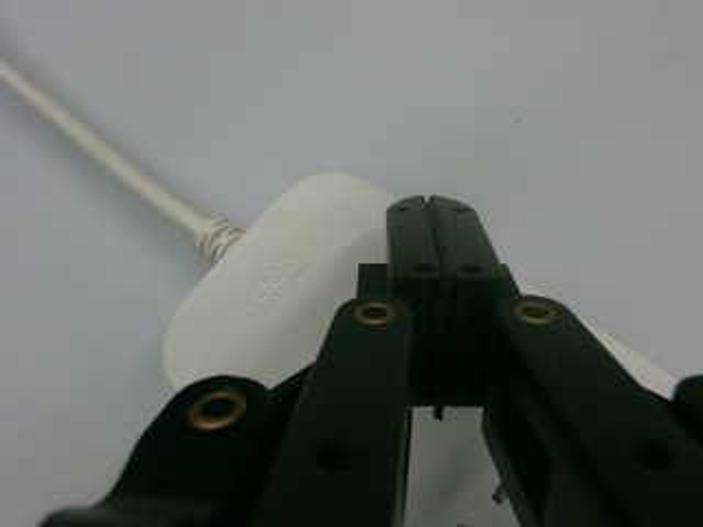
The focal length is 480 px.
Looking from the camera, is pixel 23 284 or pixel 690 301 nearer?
pixel 690 301

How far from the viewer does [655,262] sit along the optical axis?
5.30 inches

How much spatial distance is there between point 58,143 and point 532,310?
0.180 metres

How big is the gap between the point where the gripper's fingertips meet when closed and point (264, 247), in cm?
3.8

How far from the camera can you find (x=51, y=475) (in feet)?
0.447

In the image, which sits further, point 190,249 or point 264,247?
point 190,249

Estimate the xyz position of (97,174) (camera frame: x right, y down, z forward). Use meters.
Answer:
(-0.088, -0.031, 0.175)

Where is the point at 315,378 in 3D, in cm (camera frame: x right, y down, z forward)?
(-0.5, 1.5, 6.4)

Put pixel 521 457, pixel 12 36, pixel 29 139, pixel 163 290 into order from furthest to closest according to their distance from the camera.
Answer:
1. pixel 12 36
2. pixel 29 139
3. pixel 163 290
4. pixel 521 457

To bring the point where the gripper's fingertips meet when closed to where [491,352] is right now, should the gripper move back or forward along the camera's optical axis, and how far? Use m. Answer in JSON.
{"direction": "back", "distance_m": 0.027}

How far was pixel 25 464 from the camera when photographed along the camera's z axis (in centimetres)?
13.8

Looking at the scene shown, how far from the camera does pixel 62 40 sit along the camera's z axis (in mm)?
205

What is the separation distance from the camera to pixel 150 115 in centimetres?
18.3

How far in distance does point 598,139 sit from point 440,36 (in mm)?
72

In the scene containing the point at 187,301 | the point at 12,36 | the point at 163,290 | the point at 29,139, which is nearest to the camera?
the point at 187,301

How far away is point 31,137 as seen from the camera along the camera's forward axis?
186mm

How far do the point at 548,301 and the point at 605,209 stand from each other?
8.3 centimetres

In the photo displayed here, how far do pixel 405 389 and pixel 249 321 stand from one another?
60 mm

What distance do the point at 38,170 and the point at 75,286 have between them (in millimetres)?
51

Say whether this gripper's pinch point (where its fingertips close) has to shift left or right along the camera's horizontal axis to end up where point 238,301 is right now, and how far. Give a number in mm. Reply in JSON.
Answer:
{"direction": "left", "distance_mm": 41}

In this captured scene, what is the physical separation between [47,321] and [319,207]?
9.7cm

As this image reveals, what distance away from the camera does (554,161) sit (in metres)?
0.153

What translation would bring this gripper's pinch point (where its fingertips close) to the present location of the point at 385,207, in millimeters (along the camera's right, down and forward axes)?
(-6, -9, 13)

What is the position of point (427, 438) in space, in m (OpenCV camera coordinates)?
(0.014, 0.032, 0.086)

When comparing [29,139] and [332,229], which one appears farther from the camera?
[29,139]

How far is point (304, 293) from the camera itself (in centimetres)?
11.3

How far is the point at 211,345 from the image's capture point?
0.111 metres
